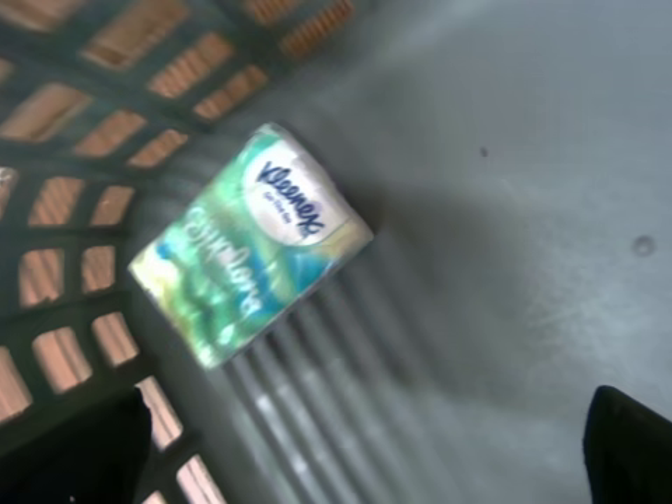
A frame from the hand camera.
Prompt: For the log: distance between the spot at (647,389) and the spot at (606,417) (inches)?
Response: 4.1 inches

Prompt: Compute the depth of the spot at (174,112) in camera coordinates. [inches]
Response: 5.9 inches

Prompt: How far is it from the spot at (406,269) over to the spot at (381,290) (inches)?
Response: 0.5 inches

